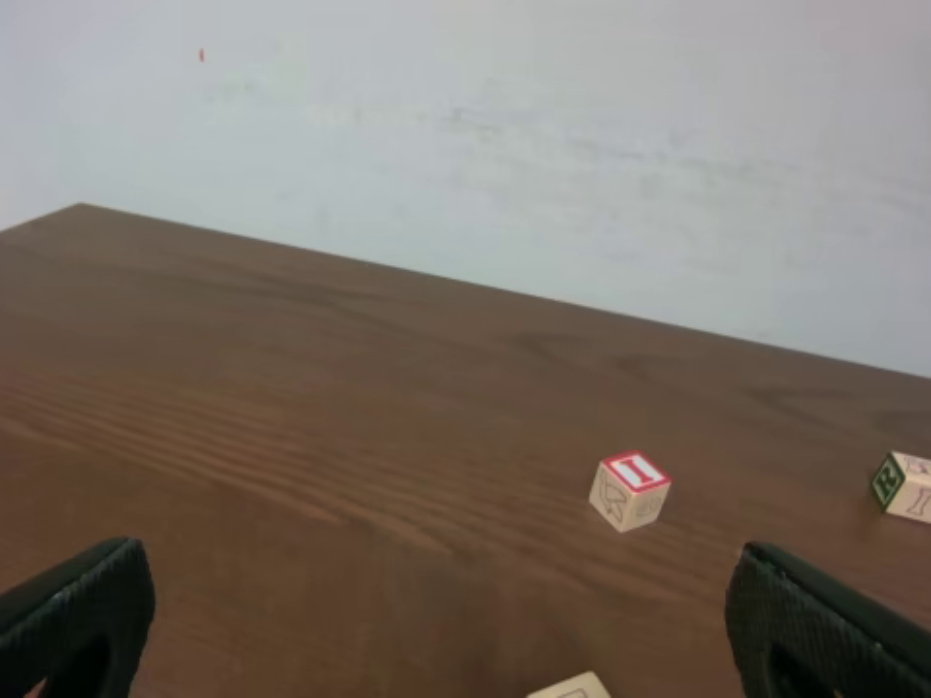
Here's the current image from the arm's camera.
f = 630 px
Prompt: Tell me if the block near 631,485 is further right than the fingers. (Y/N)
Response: Y

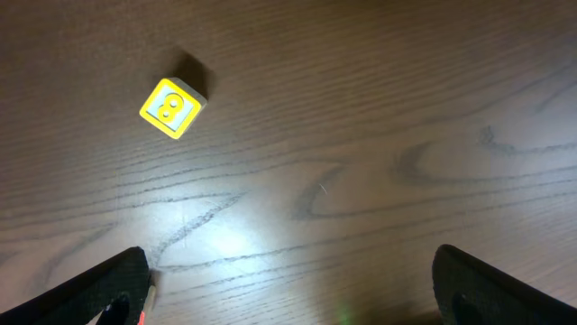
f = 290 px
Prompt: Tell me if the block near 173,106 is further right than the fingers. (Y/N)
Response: N

